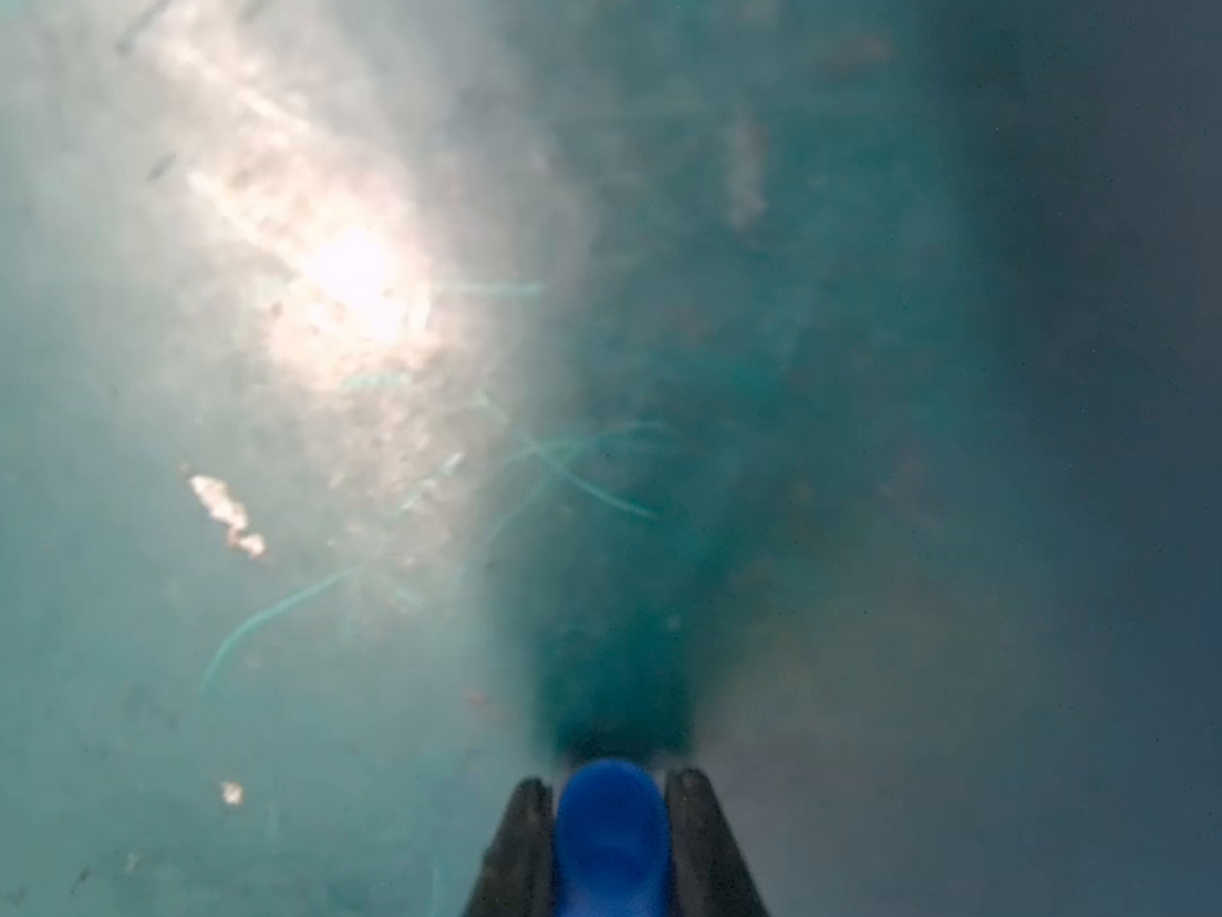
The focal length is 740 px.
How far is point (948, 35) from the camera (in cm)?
7.1
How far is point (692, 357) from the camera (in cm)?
8.2
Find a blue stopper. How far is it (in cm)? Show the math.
Pixel: (610, 809)
Opposite edges: (556, 872), (668, 871)
Span in pixels = sqrt((668 - 556)**2 + (872 - 871)**2) = 112 px
True span ~ 1.3 cm
Distance from the camera = focal length * true span / span in pixels = 740 * 1.3 / 112 = 8.6 cm
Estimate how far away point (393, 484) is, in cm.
8.9
